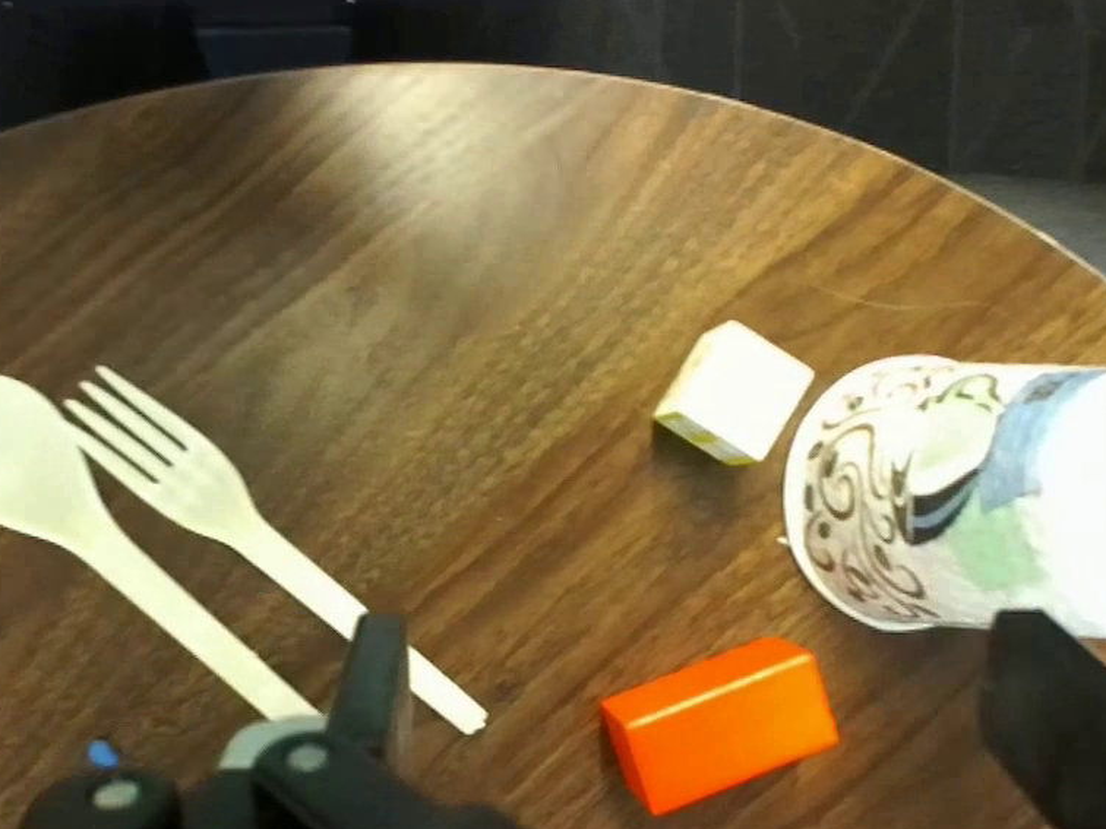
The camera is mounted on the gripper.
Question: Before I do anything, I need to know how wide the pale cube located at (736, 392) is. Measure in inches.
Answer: 1.3 in.

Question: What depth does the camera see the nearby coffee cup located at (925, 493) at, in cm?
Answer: 27.5 cm.

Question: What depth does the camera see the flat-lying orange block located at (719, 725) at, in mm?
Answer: 308 mm.

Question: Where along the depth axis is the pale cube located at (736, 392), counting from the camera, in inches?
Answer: 11.8 in.

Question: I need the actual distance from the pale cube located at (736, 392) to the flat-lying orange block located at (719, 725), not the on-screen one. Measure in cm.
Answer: 9.5 cm.

